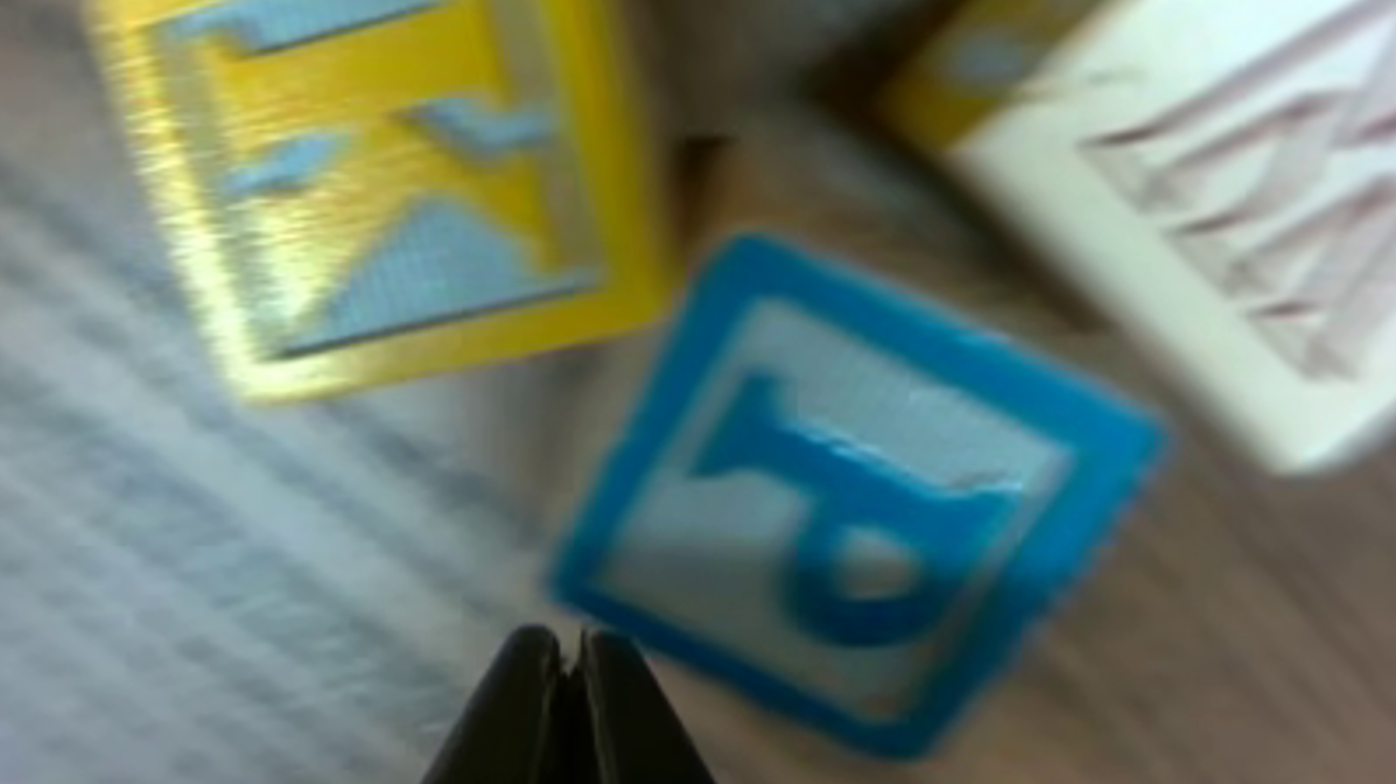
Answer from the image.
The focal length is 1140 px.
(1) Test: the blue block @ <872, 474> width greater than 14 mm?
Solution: Yes
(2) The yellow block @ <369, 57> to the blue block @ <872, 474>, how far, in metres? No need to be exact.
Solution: My estimate is 0.04 m.
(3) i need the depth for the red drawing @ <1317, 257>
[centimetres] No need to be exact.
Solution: The depth is 6 cm.
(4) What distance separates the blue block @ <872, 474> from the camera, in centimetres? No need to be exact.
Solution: The camera is 7 cm from the blue block @ <872, 474>.
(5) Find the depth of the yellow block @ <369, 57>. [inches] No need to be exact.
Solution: Somewhere near 3 in.
